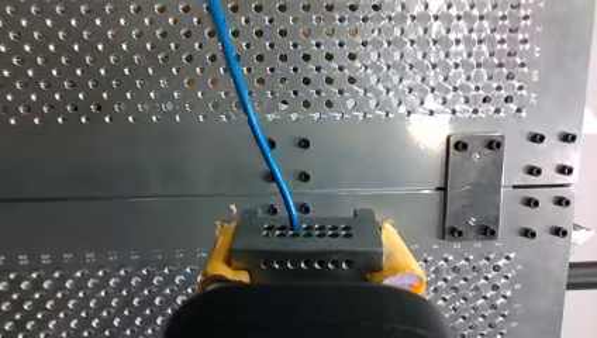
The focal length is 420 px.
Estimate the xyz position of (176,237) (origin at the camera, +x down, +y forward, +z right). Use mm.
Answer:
(52, 389, -113)

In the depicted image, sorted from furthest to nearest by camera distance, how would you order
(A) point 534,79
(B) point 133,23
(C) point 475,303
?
(C) point 475,303, (A) point 534,79, (B) point 133,23

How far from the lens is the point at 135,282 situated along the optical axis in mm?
395

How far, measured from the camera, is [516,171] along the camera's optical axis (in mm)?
392

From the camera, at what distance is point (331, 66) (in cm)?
36.7

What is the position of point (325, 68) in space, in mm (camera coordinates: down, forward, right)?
(-97, 367, 22)

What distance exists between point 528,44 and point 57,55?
15.83 inches

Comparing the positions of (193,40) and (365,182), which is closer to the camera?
(193,40)

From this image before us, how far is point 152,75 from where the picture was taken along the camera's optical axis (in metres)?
0.36

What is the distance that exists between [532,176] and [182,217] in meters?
0.32

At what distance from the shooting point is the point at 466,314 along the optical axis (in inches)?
16.39

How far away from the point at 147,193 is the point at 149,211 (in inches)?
0.67

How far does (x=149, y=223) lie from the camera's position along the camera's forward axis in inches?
15.16

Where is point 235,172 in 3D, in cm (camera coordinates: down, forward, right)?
(-0.8, 38.0, -5.8)

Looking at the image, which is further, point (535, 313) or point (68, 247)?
point (535, 313)

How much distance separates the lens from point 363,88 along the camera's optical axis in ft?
1.22

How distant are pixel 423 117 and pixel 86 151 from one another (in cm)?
29.7

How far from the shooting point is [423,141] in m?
0.38

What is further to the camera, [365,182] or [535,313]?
[535,313]

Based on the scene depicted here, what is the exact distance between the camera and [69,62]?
36.0 cm

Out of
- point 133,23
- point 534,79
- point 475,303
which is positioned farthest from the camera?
point 475,303

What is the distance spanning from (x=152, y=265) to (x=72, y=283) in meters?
0.08

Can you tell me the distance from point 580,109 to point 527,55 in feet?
0.23
